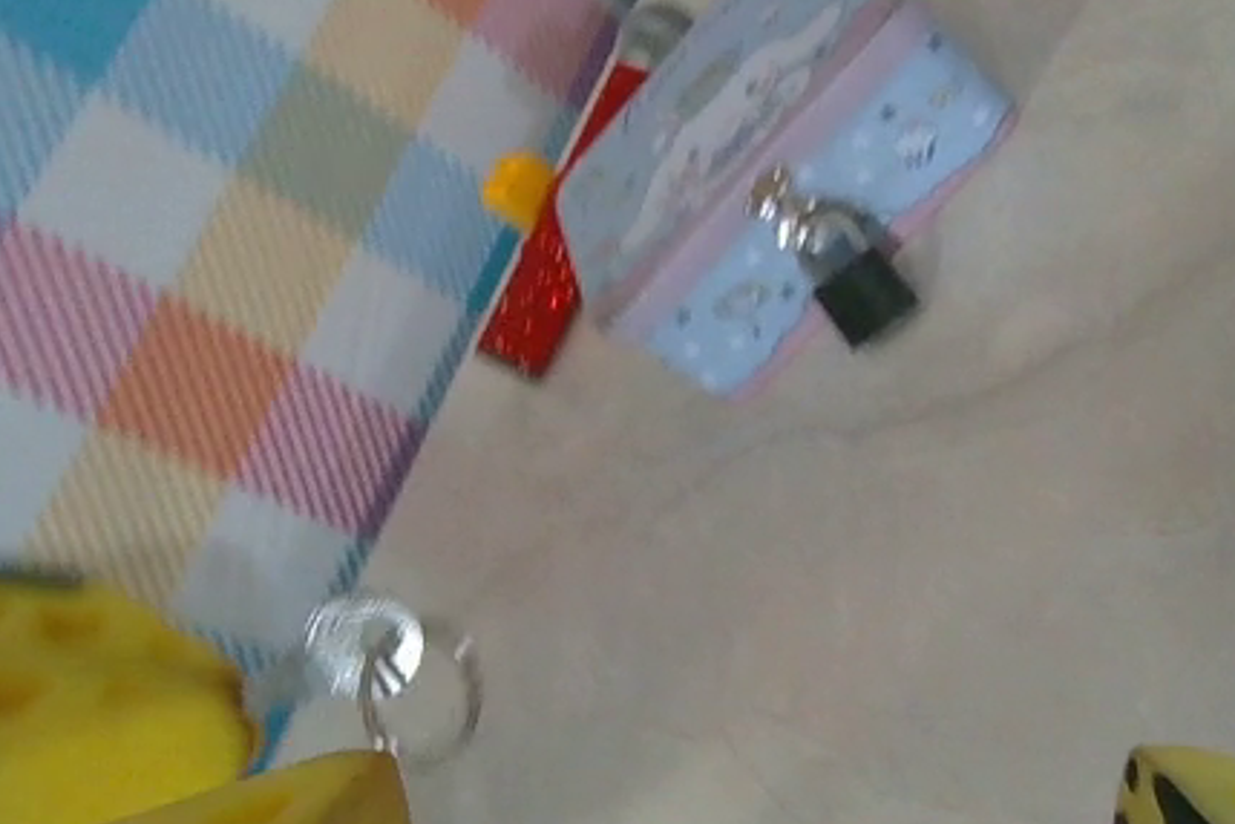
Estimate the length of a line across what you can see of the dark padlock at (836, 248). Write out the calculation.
Actual size: about 7.3 cm
Edges: (777, 168), (895, 328)
Apparent size = sqrt((895 - 777)^2 + (328 - 168)^2) = 199 px
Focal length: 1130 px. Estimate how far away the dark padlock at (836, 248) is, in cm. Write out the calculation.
Distance from the camera = focal length * actual size / apparent size = 1130 * 7.3 / 199 = 41.5 cm
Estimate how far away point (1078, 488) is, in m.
0.34
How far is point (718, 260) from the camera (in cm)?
43.1
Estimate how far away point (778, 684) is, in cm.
38.9
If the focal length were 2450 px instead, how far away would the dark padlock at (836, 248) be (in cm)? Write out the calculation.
Distance from the camera = focal length * actual size / apparent size = 2450 * 7.3 / 199 = 89.9 cm
